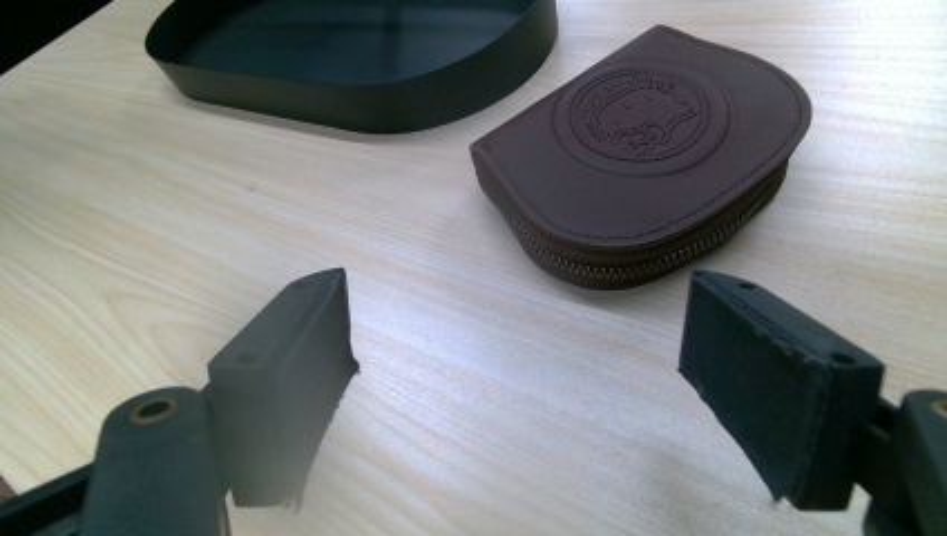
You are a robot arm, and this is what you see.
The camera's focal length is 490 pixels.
What translation vector, in mm, points from the camera to the brown leather coin pouch? Axes: x right, y down, z forward.
(52, -31, 160)
